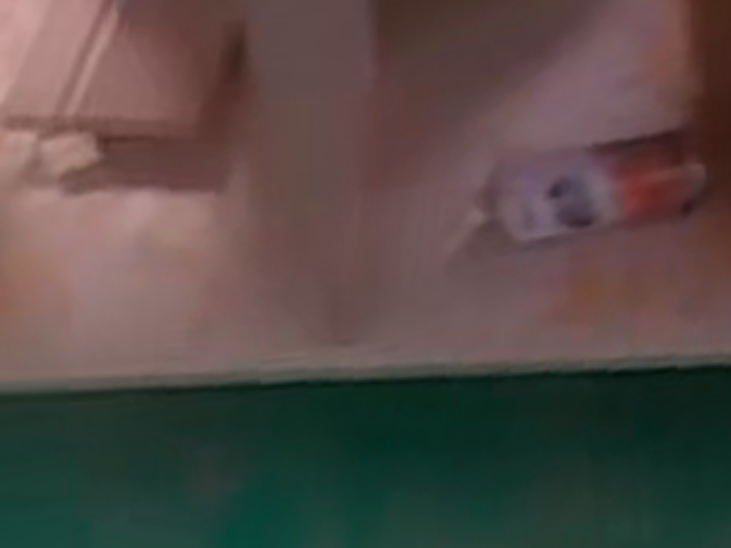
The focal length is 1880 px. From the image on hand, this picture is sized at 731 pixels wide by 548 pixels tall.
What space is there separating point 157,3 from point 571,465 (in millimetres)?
558

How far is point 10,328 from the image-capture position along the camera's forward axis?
4.945ft

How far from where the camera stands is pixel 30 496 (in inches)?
68.72

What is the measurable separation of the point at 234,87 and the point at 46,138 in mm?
168

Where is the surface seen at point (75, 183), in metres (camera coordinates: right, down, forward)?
(-0.243, -0.076, 1.614)

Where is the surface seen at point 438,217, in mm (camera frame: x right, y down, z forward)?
(60, -46, 1528)

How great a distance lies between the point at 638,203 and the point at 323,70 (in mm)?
342

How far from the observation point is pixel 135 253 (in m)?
1.576

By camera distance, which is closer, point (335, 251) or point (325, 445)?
point (335, 251)

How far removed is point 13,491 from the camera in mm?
1748

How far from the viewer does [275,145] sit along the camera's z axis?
1.646 meters

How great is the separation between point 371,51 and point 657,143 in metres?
0.341

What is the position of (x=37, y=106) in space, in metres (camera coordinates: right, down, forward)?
(-0.280, -0.144, 1.649)

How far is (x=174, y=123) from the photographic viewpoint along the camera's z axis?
1639mm

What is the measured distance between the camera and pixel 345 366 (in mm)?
1490

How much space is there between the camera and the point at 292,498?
1.758 m

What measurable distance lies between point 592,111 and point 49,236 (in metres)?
0.485

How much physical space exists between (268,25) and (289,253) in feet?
0.867

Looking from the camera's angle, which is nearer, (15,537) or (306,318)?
(306,318)

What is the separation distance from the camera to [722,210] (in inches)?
57.94
